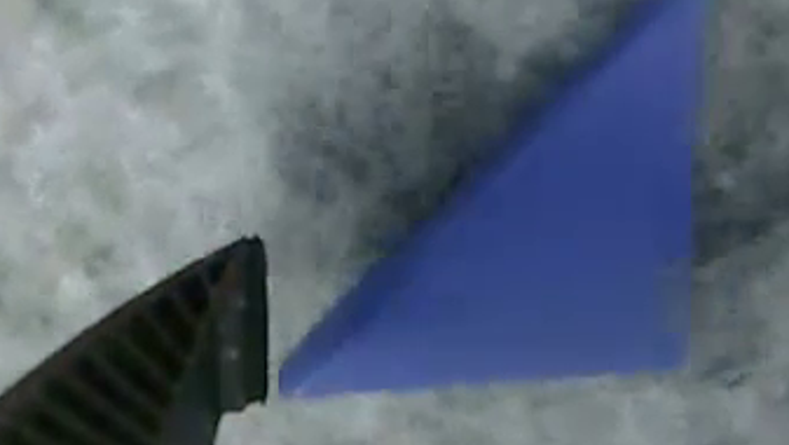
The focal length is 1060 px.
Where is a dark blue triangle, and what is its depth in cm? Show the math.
Pixel: (553, 228)
Edge pixels: (478, 167), (677, 365)
Size in pixels = sqrt((677 - 478)^2 + (365 - 167)^2) = 281 px
Real size: about 3.4 cm
Depth = focal length * real size / size in pixels = 1060 * 3.4 / 281 = 12.8 cm
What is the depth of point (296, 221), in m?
0.131
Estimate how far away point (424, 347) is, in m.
0.124
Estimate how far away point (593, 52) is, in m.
0.120
